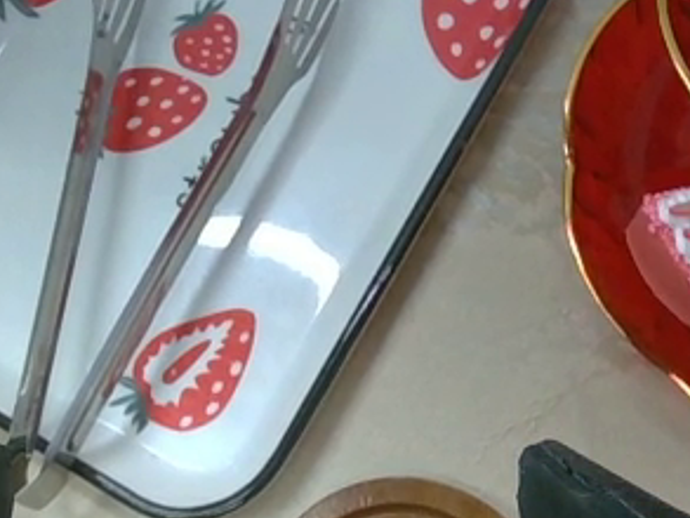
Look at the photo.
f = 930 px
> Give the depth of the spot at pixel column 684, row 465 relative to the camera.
The spot at pixel column 684, row 465 sits about 33.9 cm away.
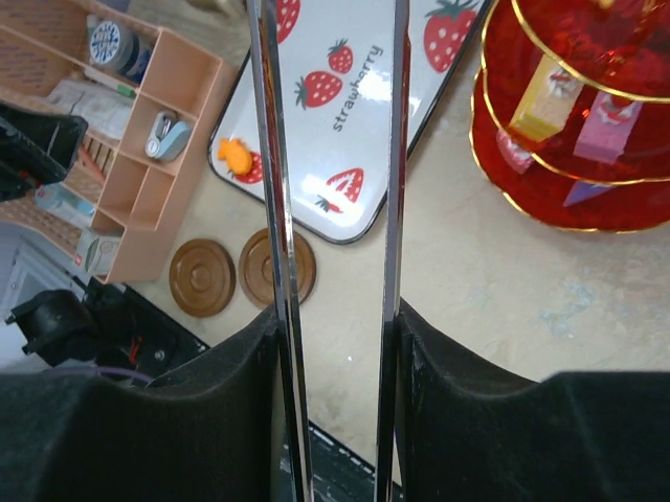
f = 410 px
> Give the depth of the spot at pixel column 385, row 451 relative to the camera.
The spot at pixel column 385, row 451 sits about 12.1 cm away.
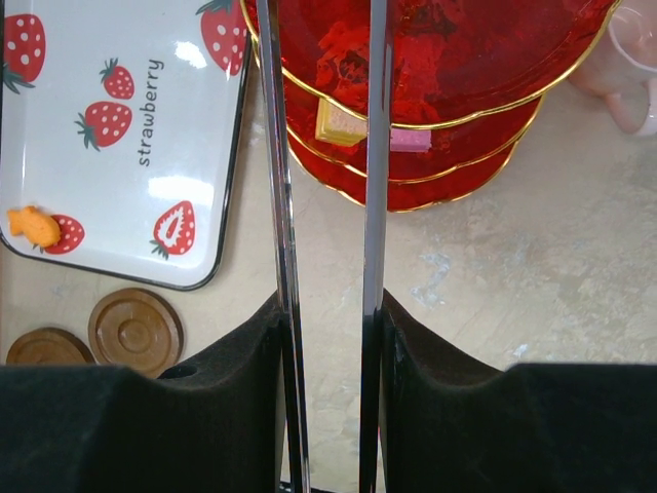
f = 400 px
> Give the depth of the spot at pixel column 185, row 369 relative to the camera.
The spot at pixel column 185, row 369 sits about 7.5 cm away.
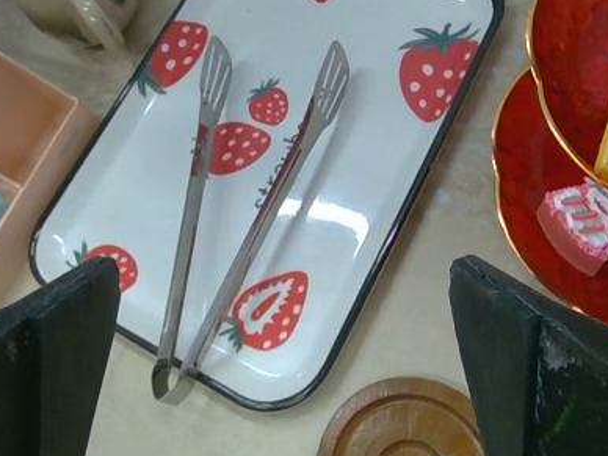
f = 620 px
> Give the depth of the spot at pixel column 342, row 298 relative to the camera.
The spot at pixel column 342, row 298 sits about 40.1 cm away.
